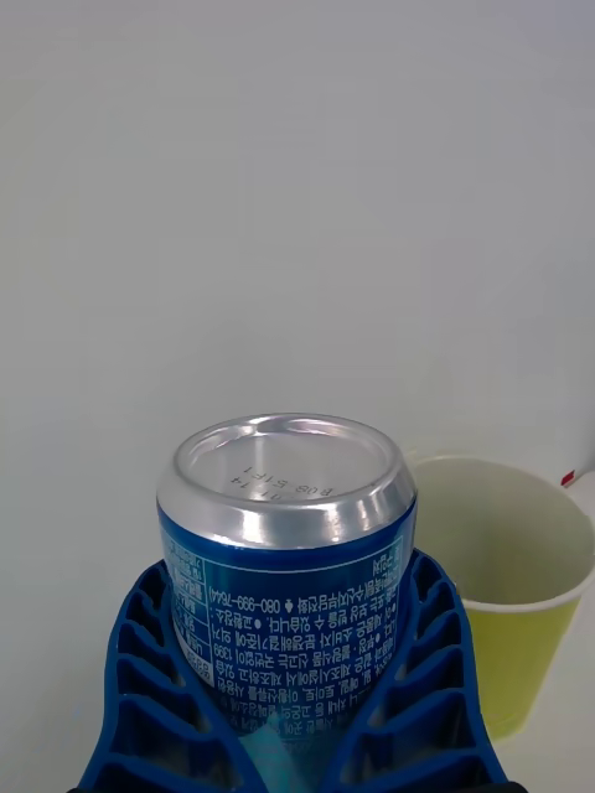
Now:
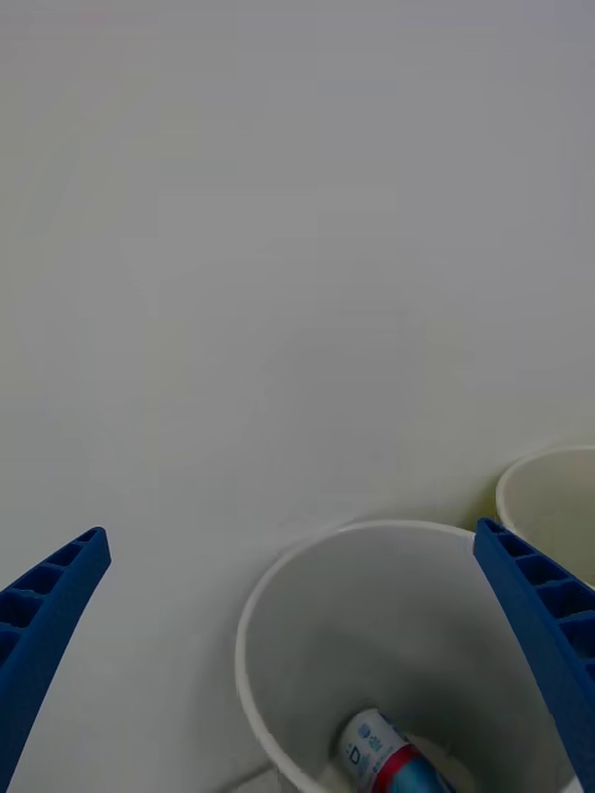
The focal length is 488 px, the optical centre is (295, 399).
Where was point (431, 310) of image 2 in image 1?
[295, 360]
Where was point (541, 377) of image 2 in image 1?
[396, 399]
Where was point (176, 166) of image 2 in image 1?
[46, 276]
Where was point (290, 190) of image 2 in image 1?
[156, 281]
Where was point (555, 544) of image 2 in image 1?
[421, 533]
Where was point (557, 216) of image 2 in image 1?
[397, 268]
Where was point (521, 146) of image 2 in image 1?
[360, 215]
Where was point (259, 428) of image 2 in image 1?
[149, 482]
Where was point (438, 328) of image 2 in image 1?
[302, 374]
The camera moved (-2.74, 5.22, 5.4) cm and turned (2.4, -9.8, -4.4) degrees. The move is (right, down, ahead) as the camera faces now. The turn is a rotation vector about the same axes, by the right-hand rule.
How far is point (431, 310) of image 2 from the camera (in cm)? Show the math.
Same point in image 1: (295, 360)
Lens distortion: small
Without the rotation = (295, 360) rotated by (-2.4, 9.8, 4.4) degrees = (381, 383)
Shift in y = 383 - 310 = 73 px
Pixels from centre = 383 - 399 = -16 px
Depth = (focal length * move down - pixels from centre * move ahead) / shift = (488 * 5.22 - (-16) * 5.4) / 73 = (2547.36 - (-86.4)) / 73 = 2633.76 / 73 = 36.1 cm
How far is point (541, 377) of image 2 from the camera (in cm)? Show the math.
Same point in image 1: (396, 399)
Lens distortion: small
Without the rotation = (396, 399) rotated by (-2.4, 9.8, 4.4) degrees = (486, 432)
Shift in x = 486 - 541 = -55 px
Pixels from centre = 486 - 295 = 191 px
Depth = (focal length * move right - pixels from centre * move ahead) / shift = (488 * (-2.74) - 191 * 5.4) / (-55) = (-1337.12 - 1031.4) / (-55) = -2368.52 / (-55) = 43.1 cm
